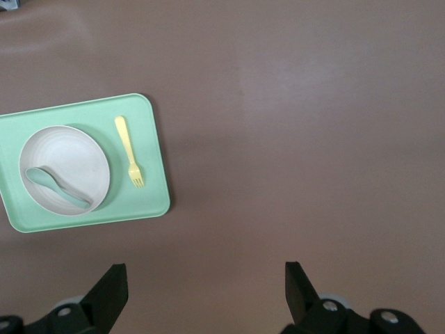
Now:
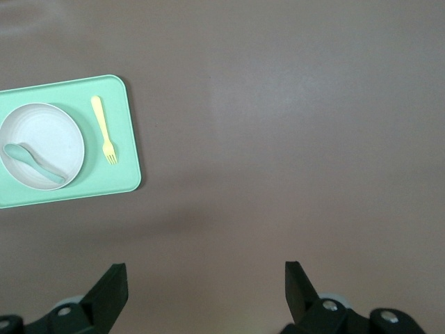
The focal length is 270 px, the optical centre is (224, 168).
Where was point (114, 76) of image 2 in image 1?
[139, 94]
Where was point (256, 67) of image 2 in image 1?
[294, 81]
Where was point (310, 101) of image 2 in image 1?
[354, 119]
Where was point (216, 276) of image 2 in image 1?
[249, 300]
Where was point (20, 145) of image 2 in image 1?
[42, 169]
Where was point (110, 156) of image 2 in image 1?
[137, 179]
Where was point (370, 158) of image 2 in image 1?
[418, 179]
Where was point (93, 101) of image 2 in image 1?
[117, 121]
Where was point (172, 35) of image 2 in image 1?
[201, 47]
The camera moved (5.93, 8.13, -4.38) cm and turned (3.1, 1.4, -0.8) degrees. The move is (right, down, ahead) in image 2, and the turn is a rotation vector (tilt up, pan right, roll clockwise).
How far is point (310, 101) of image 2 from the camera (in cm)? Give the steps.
Match in image 1: (354, 119)
Lens distortion: small
With the camera's turn undone = (354, 119) rotated by (-3.1, -1.4, 0.8) degrees = (346, 136)
Shift in x = 346 - 310 = 36 px
Pixels from centre = 346 - 224 = 122 px
Depth = (focal length · move right - pixels from centre · move ahead) / shift = (270 · 5.93 - 122 · (-4.38)) / 36 = (1601.1 - (-534.36)) / 36 = 2135.46 / 36 = 59.3 cm
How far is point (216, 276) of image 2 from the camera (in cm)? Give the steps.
Match in image 1: (249, 300)
Lens distortion: small
With the camera's turn undone = (249, 300) rotated by (-3.1, -1.4, 0.8) degrees = (241, 319)
Shift in y = 319 - 276 = 43 px
Pixels from centre = 319 - 168 = 151 px
Depth = (focal length · move down - pixels from centre · move ahead) / shift = (270 · 8.13 - 151 · (-4.38)) / 43 = (2195.1 - (-661.38)) / 43 = 2856.48 / 43 = 66.4 cm
